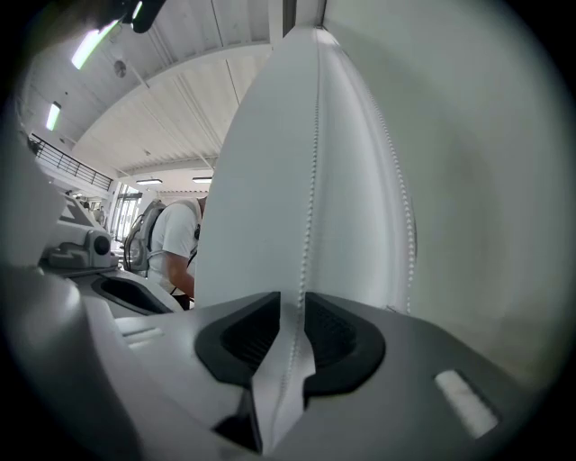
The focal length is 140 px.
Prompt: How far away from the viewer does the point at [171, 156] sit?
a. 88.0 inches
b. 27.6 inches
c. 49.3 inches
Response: a

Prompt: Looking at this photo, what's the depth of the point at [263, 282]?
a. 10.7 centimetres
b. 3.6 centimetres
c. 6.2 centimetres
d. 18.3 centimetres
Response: a

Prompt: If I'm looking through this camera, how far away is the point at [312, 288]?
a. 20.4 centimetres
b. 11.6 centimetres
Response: b

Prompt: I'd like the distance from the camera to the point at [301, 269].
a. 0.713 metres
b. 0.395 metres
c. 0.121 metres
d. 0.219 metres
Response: c

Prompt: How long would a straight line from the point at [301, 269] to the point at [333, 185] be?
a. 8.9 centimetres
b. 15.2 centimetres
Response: a

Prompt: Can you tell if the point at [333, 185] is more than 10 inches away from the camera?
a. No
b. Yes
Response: a

